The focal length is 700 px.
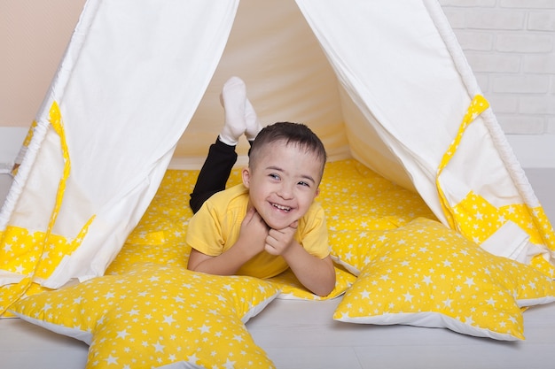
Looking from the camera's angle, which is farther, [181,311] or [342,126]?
[342,126]

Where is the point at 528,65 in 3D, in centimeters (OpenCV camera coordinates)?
(119, -56, 331)

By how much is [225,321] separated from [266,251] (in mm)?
340

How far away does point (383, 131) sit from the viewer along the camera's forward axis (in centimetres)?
179

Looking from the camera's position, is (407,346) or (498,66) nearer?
(407,346)

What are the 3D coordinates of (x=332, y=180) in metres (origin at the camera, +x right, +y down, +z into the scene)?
(0.19, -0.02, 2.44)

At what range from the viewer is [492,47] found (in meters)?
3.25

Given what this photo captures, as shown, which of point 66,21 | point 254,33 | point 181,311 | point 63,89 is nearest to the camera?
point 181,311

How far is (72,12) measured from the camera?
3.00 meters

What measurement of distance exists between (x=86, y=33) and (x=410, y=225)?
905mm

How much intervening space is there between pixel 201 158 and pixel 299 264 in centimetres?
114

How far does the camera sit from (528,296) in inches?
62.6

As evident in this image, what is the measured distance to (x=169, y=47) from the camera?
1646mm

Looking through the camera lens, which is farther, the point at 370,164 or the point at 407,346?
the point at 370,164

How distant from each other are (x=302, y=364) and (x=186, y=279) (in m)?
0.29

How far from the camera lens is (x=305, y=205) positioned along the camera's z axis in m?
1.49

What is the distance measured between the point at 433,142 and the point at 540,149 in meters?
1.83

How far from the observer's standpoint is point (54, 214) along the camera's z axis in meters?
1.56

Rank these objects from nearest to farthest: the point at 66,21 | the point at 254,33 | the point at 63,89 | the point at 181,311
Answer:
the point at 181,311 → the point at 63,89 → the point at 254,33 → the point at 66,21

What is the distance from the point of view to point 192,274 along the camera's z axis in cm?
146

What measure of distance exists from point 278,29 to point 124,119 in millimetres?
986

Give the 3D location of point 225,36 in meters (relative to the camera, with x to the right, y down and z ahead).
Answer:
(-0.12, -0.35, 1.68)

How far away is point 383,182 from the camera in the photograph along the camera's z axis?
7.91ft
